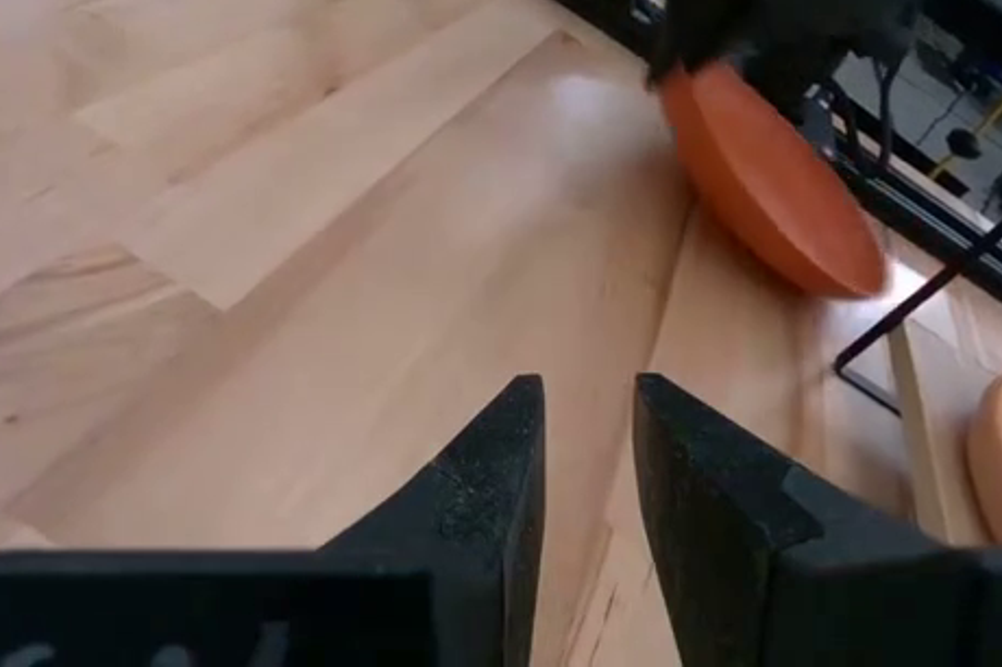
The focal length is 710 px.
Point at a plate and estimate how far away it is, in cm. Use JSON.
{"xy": [774, 177], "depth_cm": 47.6}
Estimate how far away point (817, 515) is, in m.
0.063
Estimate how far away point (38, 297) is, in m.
0.199
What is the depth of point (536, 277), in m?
0.309
